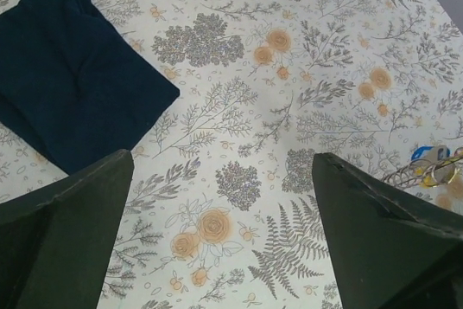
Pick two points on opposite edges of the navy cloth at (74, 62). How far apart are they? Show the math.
Real size ≈ 16.2 cm
Edge pixels: (6, 126), (113, 26)
Size in the image = √((113 − 6)² + (126 − 26)²) = 146 px
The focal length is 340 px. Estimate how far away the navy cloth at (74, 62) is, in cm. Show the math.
Depth = focal length × real size ÷ size in the image = 340 × 16.2 ÷ 146 = 37.7 cm
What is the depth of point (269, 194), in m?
0.431
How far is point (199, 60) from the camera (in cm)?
46.7
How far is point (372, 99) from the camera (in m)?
0.528
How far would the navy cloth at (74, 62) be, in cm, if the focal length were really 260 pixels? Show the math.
Depth = focal length × real size ÷ size in the image = 260 × 16.2 ÷ 146 = 28.8 cm
